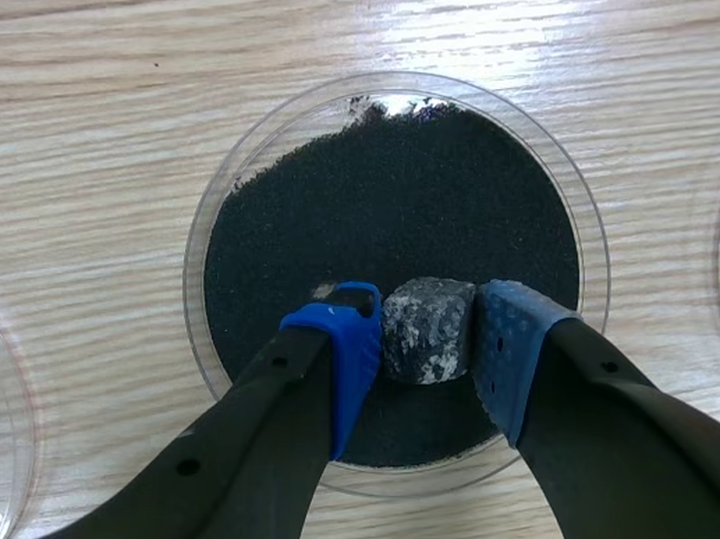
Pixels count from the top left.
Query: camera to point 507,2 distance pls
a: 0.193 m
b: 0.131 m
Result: b
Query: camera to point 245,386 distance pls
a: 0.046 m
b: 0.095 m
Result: b
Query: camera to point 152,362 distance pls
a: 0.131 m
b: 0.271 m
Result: a
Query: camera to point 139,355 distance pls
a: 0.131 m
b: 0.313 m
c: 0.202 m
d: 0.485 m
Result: a
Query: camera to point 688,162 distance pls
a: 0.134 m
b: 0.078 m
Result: a
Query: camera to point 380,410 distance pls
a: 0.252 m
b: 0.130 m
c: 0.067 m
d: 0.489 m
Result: b
